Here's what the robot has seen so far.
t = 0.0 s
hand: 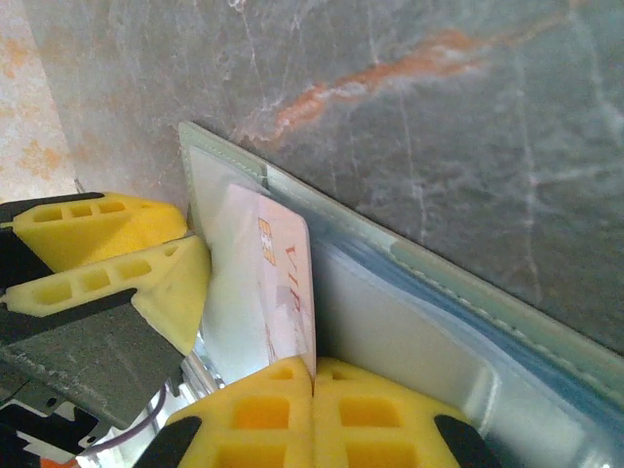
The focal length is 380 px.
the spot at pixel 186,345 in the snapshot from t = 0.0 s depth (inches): 5.3
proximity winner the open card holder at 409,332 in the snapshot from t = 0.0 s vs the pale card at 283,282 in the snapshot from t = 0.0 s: open card holder
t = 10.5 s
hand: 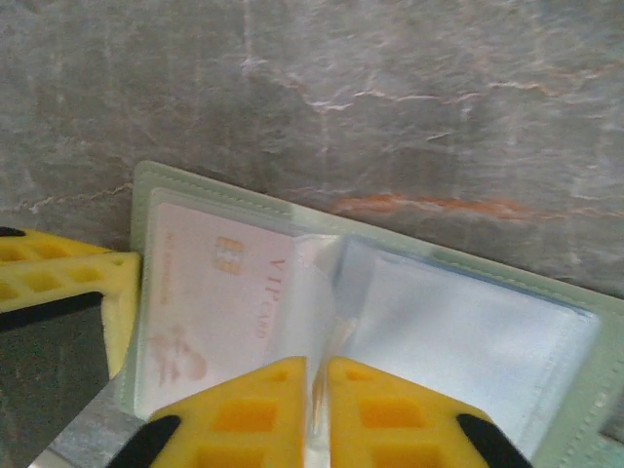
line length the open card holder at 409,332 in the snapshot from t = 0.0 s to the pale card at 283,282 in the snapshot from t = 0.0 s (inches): 1.4
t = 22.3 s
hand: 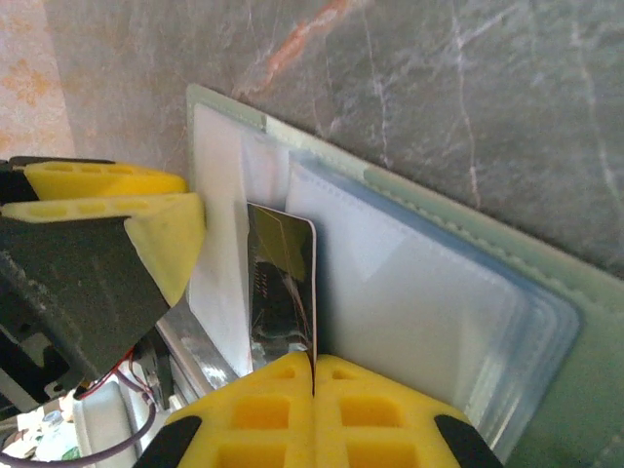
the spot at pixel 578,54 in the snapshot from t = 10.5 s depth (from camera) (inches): 3.6
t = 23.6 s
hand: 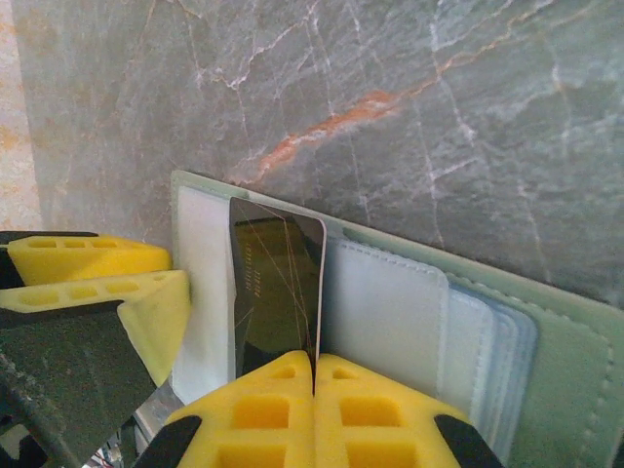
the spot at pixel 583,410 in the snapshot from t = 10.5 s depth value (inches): 4.4
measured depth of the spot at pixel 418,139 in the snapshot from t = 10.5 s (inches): 4.2
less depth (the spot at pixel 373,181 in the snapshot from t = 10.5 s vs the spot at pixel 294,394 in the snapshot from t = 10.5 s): spot at pixel 294,394 in the snapshot from t = 10.5 s
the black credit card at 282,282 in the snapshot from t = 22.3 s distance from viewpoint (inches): 4.2
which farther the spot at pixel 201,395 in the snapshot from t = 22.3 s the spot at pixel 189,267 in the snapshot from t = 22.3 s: spot at pixel 201,395 in the snapshot from t = 22.3 s
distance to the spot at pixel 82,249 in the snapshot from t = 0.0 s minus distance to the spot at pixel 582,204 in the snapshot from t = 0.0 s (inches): 4.4
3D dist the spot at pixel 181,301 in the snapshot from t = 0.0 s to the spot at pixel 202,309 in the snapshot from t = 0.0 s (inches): 0.5
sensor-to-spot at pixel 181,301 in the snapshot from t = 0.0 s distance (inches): 5.2
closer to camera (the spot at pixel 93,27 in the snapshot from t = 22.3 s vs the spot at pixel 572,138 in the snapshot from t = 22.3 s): spot at pixel 572,138 in the snapshot from t = 22.3 s
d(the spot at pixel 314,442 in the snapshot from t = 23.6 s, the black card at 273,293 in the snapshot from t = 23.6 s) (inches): 2.2
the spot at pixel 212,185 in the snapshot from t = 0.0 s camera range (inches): 5.2
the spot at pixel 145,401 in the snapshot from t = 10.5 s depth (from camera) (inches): 6.1
